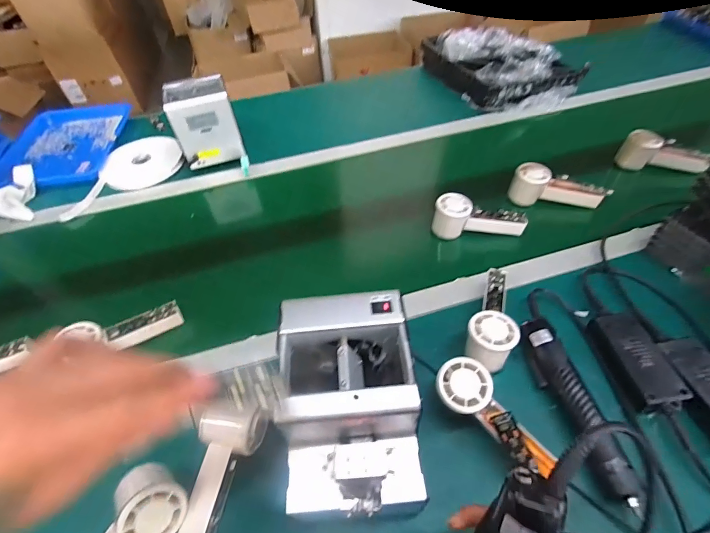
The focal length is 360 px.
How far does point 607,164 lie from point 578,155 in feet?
0.198

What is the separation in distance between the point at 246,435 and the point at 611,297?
1.661 feet

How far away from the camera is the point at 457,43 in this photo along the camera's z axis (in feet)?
3.392

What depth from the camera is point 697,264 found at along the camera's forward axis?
1.683 feet

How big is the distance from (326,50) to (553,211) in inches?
94.62

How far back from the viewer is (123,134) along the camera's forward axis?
94.0cm

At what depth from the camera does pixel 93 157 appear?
0.856 m

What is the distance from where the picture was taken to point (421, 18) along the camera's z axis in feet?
8.026

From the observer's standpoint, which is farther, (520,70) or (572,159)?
(520,70)

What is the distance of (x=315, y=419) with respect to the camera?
11.92 inches

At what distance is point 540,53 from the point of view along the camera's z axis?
993mm

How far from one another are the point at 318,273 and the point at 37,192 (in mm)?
674

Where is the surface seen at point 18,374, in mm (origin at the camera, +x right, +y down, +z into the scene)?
(-203, 65, 218)

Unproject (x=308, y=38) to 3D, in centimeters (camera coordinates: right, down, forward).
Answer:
(-31.7, -155.8, 247.6)

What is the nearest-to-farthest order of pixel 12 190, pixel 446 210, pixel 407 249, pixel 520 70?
1. pixel 446 210
2. pixel 407 249
3. pixel 12 190
4. pixel 520 70

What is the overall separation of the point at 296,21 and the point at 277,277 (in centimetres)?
243.5

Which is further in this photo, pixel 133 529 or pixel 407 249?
pixel 407 249

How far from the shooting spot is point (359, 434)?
34.4cm

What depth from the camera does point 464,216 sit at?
1.956 ft

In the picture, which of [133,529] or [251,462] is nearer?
[133,529]

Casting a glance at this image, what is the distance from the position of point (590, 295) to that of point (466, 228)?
210mm

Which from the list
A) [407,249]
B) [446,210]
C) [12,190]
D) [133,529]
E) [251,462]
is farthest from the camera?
[12,190]

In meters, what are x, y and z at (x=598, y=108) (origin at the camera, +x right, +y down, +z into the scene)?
(0.769, -0.498, 1.142)
